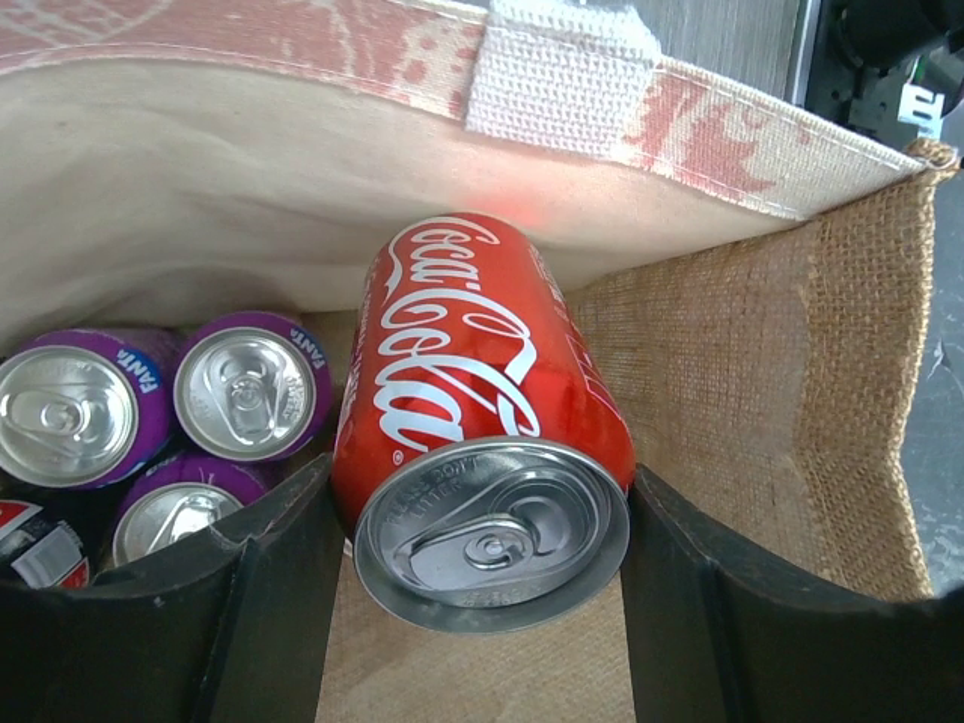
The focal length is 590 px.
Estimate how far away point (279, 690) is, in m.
0.06
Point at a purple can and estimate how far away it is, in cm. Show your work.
Position in the image: (85, 392)
Opposite edges: (90, 330), (90, 487)
Apparent span = 487 - 330 = 157 px
Physical span: about 5.6 cm
Distance from the camera = focal length * physical span / apparent span = 590 * 5.6 / 157 = 21.0 cm
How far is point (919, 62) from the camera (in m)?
0.41
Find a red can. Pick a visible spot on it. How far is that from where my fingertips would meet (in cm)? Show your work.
Where the fingertips would meet: at (473, 431), depth: about 14.9 cm
Red can: at (487, 460), depth: about 9.5 cm
Forward = object depth - fingertip depth = 9.5 - 14.9 = -5.4 cm
Right of the fingertips: about 0.3 cm
Down from the fingertips: about -0.2 cm
Total distance = sqrt(forward^2 + right^2 + down^2) = sqrt((-5.4)^2 + 0.3^2 + (-0.2)^2) = 5.4 cm
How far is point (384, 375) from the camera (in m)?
0.11
